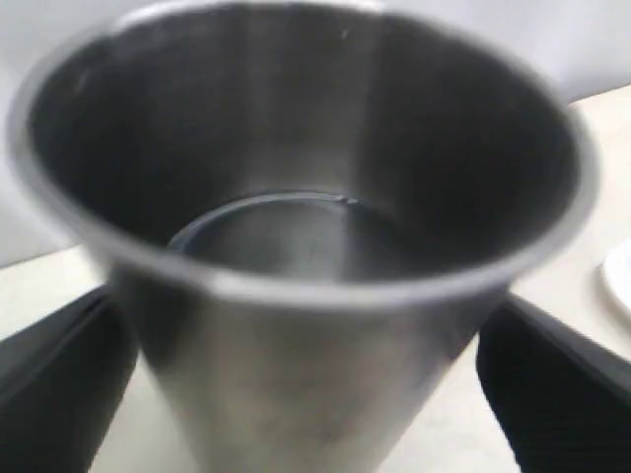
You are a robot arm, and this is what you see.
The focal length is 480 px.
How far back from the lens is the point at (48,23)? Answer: 7.0 inches
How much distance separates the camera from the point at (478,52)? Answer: 4.3 inches
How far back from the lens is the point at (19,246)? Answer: 8.7 inches
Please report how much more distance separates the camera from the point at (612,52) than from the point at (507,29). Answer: 3.1 inches
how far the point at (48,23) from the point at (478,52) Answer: 6.0 inches
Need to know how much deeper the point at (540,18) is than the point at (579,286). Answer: 3.1 inches
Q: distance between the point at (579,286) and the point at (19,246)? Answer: 10.4 inches
